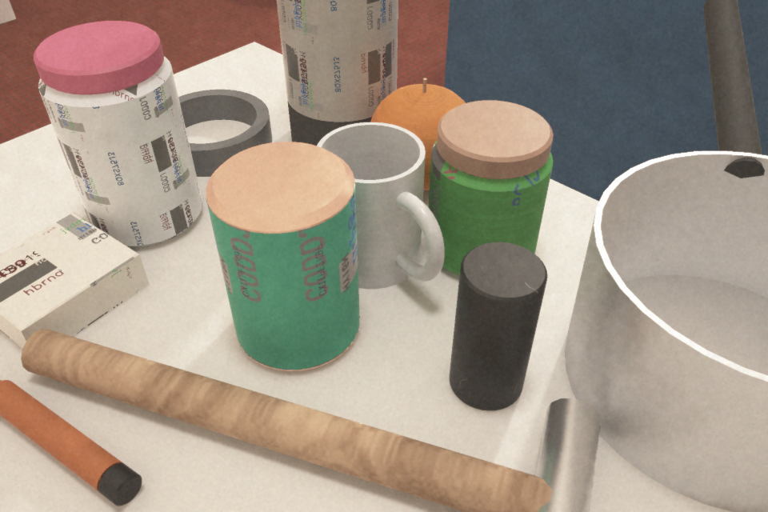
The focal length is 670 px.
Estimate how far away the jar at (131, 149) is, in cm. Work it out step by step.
Actual span ≈ 14.4 cm
Edges: (84, 24), (166, 240)
Span in pixels = √((166 − 84)² + (240 − 24)²) = 231 px
Depth = focal length × actual span ÷ span in pixels = 670 × 14.4 ÷ 231 = 41.8 cm
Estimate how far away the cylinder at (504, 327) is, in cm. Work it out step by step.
Actual span ≈ 3.9 cm
Edges: (455, 318), (535, 334)
Span in pixels = √((535 − 455)² + (334 − 318)²) = 82 px
Depth = focal length × actual span ÷ span in pixels = 670 × 3.9 ÷ 82 = 31.9 cm
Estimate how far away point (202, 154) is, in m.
0.51
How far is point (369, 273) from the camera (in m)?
0.42
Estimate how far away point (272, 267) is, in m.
0.32
